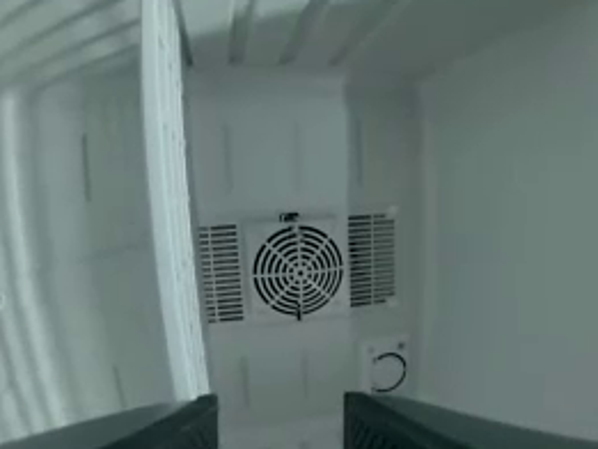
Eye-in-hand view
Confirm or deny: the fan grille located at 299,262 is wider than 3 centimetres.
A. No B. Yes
B. Yes

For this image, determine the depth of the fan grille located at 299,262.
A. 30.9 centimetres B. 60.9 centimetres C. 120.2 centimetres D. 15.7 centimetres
A. 30.9 centimetres

